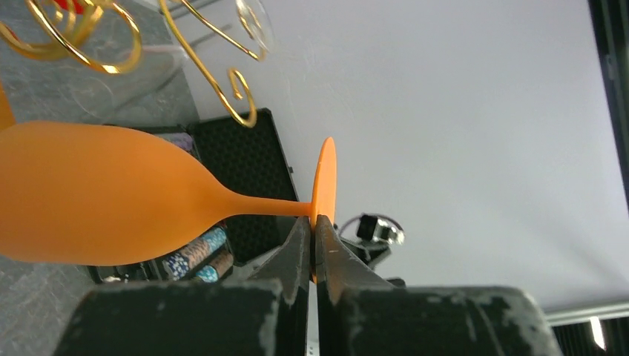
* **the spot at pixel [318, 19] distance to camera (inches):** 31
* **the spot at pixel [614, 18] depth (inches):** 77
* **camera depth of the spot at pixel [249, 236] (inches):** 29
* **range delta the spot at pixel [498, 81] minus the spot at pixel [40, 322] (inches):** 14
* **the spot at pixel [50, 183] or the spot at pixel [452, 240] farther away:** spot at pixel [452, 240]
